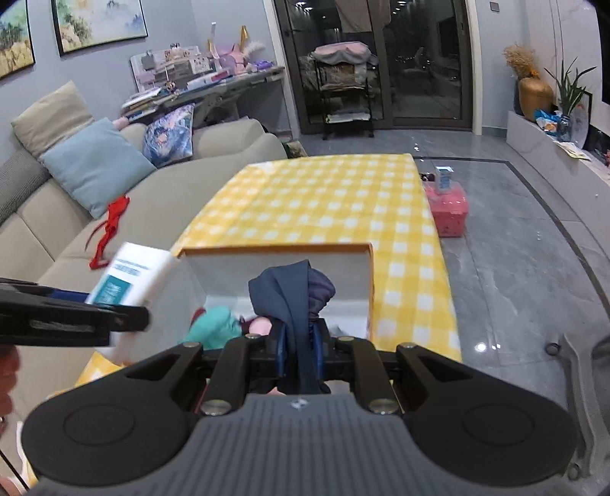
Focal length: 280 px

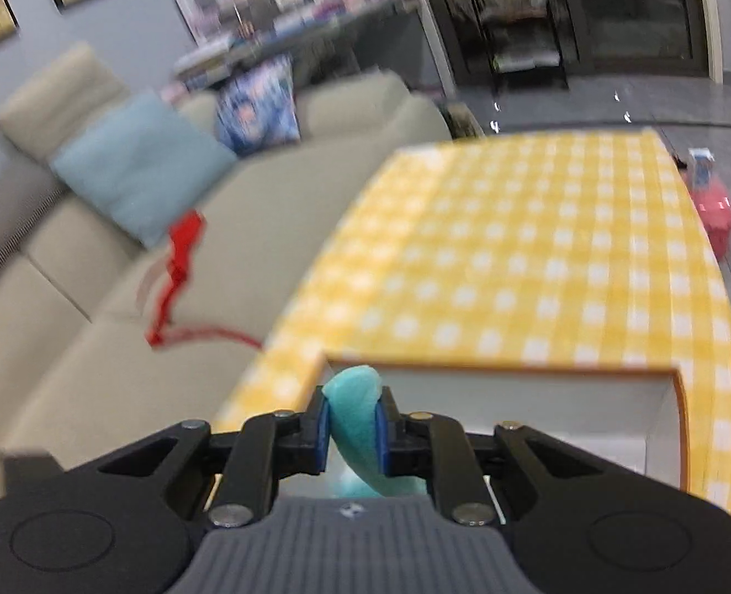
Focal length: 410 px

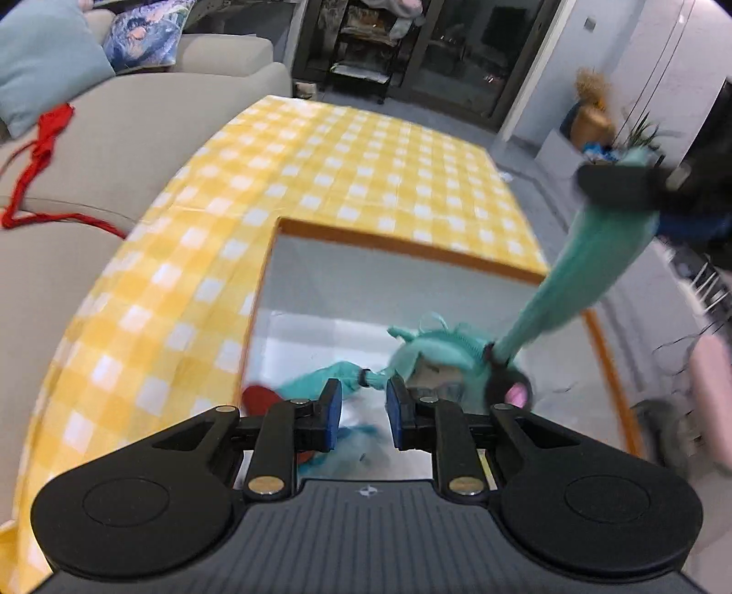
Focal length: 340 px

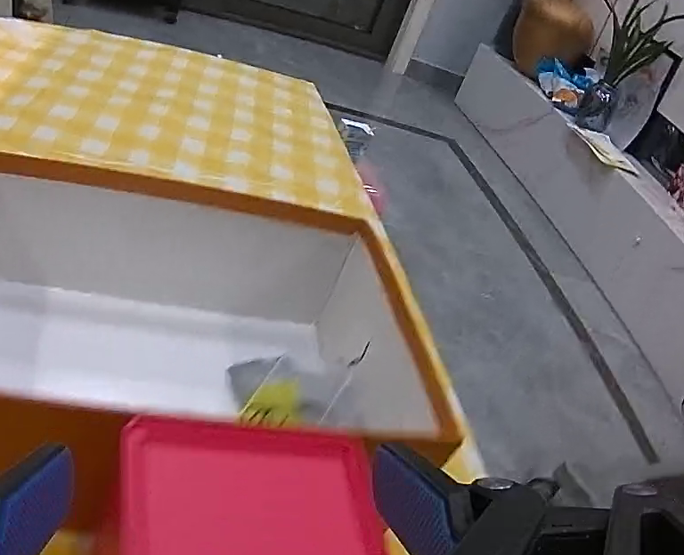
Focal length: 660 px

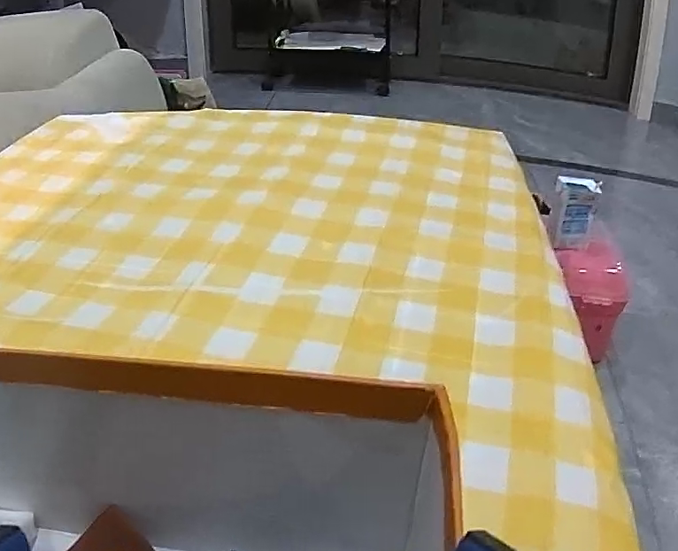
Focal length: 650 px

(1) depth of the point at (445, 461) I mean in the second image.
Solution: 7.4 centimetres or so.
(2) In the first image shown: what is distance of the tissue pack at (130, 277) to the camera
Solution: It's about 19.6 centimetres away.
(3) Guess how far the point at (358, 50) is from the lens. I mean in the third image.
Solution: The depth is 189.8 centimetres.
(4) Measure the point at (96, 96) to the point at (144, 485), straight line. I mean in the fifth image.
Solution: I'd say 94.9 centimetres.
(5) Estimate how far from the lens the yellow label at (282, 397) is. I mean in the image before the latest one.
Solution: It's about 41.4 centimetres away.
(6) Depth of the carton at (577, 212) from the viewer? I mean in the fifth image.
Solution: Roughly 96.1 centimetres.
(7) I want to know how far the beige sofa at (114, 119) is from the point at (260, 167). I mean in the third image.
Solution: About 39.4 centimetres.
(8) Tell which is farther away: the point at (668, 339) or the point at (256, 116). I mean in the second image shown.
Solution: It would be the point at (256, 116).
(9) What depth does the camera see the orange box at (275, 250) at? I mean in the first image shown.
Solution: Close to 39.4 centimetres.
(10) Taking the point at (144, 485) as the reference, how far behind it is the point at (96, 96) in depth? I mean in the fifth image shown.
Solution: The point at (96, 96) is farther by 79.8 centimetres.
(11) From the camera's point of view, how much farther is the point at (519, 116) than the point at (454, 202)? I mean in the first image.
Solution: Looks like 51.2 centimetres.
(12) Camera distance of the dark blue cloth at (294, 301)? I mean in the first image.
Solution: Looks like 13.1 centimetres.
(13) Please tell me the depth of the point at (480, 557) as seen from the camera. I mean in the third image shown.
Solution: About 4.1 centimetres.
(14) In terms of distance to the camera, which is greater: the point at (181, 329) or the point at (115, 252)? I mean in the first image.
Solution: That would be the point at (115, 252).
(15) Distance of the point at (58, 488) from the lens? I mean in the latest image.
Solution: Looks like 25.8 centimetres.
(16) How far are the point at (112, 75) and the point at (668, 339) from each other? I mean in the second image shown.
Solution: That's roughly 156.5 centimetres.
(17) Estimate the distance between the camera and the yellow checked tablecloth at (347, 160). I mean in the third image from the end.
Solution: The yellow checked tablecloth at (347, 160) sits about 54.5 centimetres away.
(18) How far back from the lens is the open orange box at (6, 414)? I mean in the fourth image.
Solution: The open orange box at (6, 414) sits about 25.8 centimetres away.
